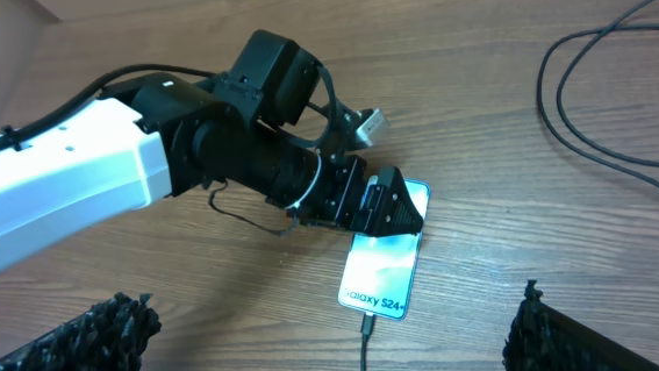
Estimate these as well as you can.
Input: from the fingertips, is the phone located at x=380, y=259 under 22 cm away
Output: no
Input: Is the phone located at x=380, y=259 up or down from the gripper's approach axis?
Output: down
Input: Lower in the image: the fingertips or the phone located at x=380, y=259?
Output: the fingertips
